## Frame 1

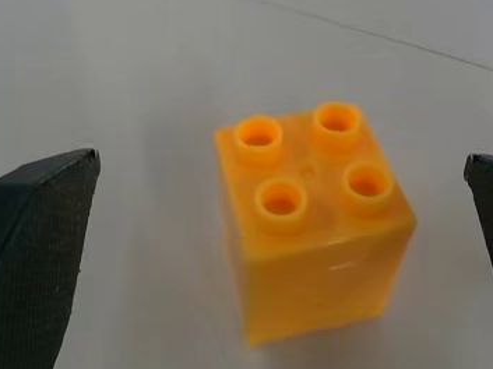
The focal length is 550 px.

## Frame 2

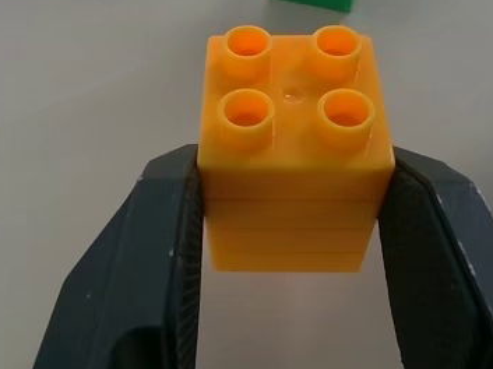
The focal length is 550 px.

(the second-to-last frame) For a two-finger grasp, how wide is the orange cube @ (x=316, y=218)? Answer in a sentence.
The estimated width of the orange cube @ (x=316, y=218) is 3.3 centimetres.
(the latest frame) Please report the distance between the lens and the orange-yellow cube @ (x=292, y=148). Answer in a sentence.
The image puts the orange-yellow cube @ (x=292, y=148) at a depth of 9.1 centimetres.
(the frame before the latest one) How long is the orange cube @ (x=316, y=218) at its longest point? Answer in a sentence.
The overall length of the orange cube @ (x=316, y=218) works out to 4.8 centimetres.
